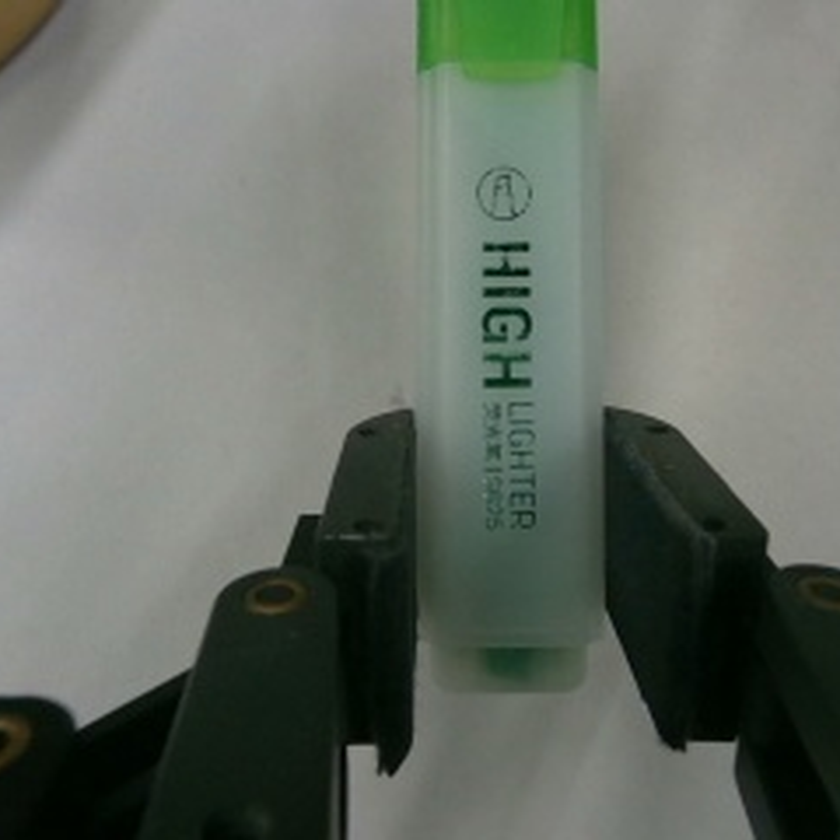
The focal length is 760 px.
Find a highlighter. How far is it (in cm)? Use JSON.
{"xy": [509, 414], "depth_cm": 7.9}
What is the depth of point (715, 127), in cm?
15.4
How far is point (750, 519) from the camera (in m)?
0.071
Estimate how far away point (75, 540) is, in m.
0.136
